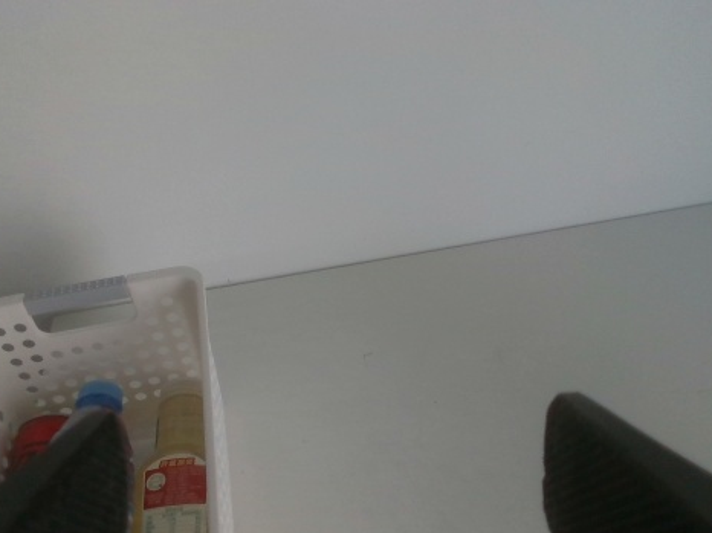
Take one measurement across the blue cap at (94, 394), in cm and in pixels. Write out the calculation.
Physical size: about 3.3 cm
Edges: (77, 393), (122, 397)
Apparent size = sqrt((122 - 77)^2 + (397 - 393)^2) = 45 px
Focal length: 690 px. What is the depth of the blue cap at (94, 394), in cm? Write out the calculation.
Depth = focal length * physical size / apparent size = 690 * 3.3 / 45 = 50.6 cm
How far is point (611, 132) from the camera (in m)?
0.616
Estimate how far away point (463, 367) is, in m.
0.587
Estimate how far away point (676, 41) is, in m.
0.559
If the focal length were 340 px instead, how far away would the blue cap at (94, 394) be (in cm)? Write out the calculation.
Depth = focal length * physical size / apparent size = 340 * 3.3 / 45 = 24.9 cm
